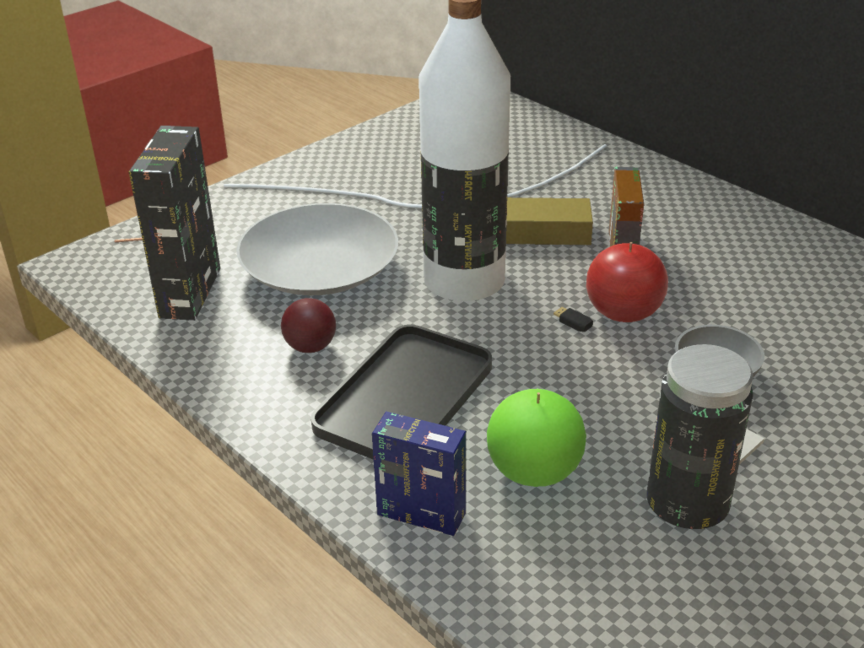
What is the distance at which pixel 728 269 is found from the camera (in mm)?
1206

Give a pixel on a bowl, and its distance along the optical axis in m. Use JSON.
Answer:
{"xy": [317, 248], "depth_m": 1.246}

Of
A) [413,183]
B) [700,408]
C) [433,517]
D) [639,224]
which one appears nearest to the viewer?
[700,408]

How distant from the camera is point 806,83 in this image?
1222 mm

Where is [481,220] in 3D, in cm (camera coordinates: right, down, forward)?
(4.9, -10.4, 111.1)

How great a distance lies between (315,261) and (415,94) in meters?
2.584

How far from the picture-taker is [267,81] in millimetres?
3817

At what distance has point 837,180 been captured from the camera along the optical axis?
49.01 inches

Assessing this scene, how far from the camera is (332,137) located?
1474mm

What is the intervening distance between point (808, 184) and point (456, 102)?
1.570 ft

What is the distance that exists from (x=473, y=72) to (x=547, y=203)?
0.896 feet

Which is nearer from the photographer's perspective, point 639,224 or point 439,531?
point 439,531

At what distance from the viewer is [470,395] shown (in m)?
1.041

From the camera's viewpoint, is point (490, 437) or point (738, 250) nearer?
point (490, 437)

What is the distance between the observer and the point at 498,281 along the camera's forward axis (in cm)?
117.2

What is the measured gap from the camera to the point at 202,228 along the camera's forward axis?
1.152m

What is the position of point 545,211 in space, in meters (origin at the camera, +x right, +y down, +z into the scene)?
(0.128, -0.127, 1.250)

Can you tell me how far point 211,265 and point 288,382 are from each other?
7.84 inches
